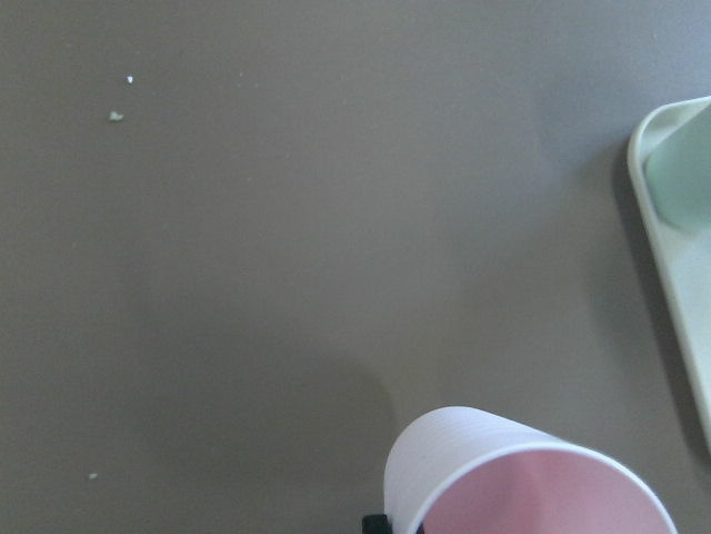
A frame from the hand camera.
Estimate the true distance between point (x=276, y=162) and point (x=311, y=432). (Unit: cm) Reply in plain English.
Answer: The straight-line distance between point (x=276, y=162) and point (x=311, y=432) is 13.4 cm.
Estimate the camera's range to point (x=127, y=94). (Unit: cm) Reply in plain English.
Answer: Point (x=127, y=94) sits 25.6 cm from the camera.
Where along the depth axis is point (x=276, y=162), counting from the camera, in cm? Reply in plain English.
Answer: Point (x=276, y=162) lies at roughly 26.3 cm from the camera.
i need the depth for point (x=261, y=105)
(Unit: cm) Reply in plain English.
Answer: Relative to the camera, point (x=261, y=105) sits at a depth of 26.7 cm.
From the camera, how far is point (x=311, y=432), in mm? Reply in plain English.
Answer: Point (x=311, y=432) sits 245 mm from the camera.
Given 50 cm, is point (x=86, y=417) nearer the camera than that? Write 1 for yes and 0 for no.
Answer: 1
